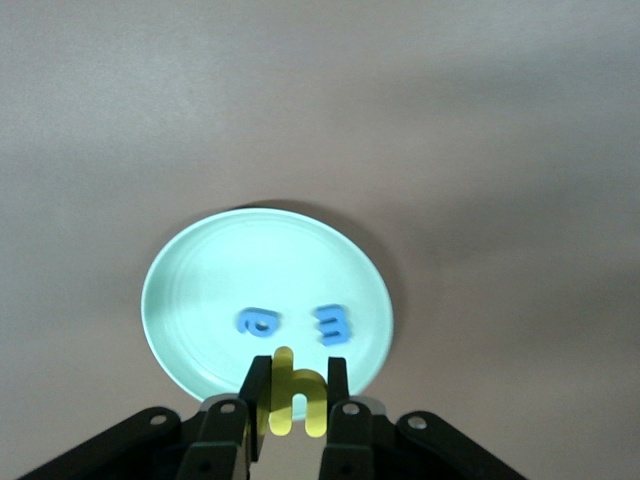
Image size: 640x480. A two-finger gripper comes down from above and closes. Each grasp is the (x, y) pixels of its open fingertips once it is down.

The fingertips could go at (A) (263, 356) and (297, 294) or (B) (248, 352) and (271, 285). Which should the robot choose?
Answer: B

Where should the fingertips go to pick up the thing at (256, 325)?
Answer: [[256, 341], [261, 298]]

